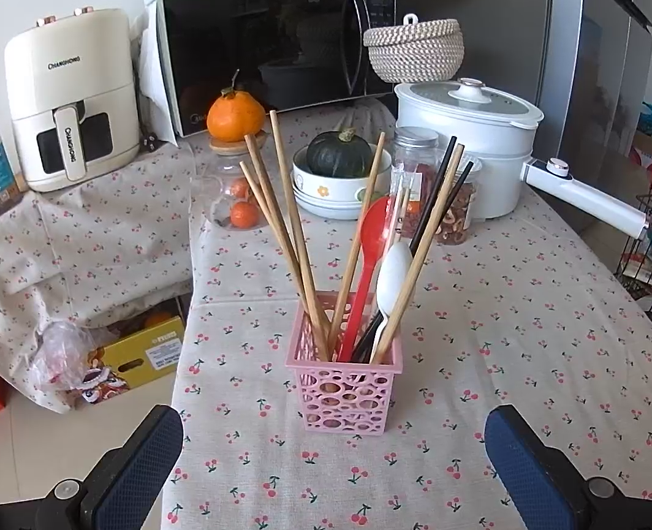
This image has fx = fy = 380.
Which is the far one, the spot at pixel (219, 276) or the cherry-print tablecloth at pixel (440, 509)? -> spot at pixel (219, 276)
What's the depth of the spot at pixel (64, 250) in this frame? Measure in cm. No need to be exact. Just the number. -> 53
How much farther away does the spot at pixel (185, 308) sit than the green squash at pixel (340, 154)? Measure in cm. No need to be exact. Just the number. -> 22
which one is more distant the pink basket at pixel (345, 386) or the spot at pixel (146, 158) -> spot at pixel (146, 158)
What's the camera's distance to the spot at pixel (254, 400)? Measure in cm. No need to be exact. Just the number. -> 33
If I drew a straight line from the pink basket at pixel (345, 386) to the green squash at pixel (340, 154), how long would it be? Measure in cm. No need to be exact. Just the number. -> 37
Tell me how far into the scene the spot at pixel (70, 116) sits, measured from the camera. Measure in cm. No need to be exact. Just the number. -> 43
